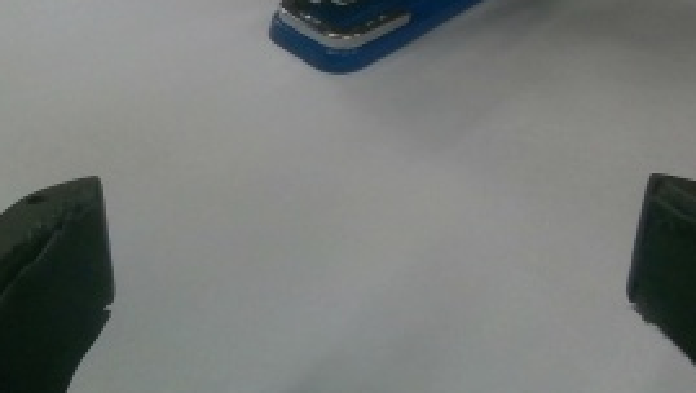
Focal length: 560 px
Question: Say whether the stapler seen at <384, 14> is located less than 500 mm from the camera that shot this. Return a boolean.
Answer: True

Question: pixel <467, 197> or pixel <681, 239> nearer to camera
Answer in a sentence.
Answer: Pixel <681, 239> is closest.

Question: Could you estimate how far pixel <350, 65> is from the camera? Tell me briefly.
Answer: 254 mm or so.

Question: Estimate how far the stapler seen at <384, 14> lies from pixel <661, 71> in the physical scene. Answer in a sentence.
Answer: It's about 133 mm.

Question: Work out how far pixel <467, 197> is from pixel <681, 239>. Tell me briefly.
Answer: About 122 mm apart.

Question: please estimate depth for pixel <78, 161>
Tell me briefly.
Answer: Looks like 206 mm.

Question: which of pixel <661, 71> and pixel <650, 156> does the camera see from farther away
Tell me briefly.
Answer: Pixel <661, 71>.

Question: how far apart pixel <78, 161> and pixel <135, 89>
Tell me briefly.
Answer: About 49 mm.

